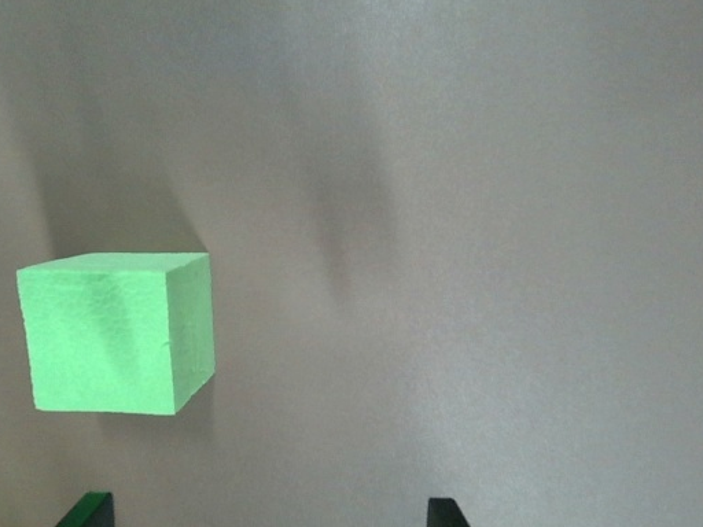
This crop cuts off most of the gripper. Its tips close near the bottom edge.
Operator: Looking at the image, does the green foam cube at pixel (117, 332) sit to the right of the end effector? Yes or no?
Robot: no
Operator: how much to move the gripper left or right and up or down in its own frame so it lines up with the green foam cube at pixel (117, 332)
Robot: left: 2.5 inches, up: 2.2 inches
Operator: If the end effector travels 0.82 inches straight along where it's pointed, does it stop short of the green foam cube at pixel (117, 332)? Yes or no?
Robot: yes
